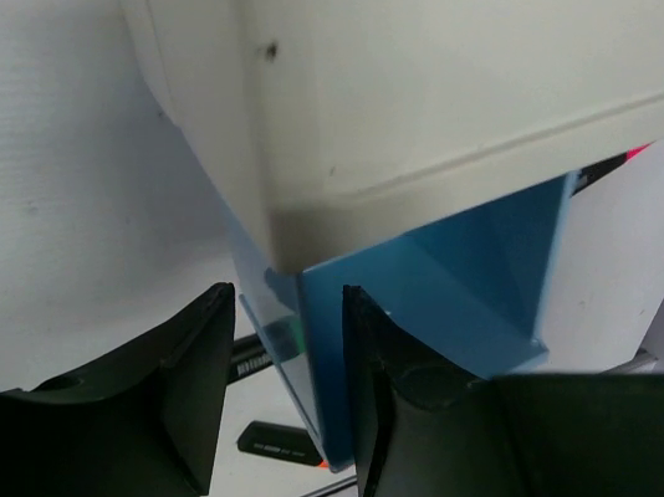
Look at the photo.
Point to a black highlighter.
248,364
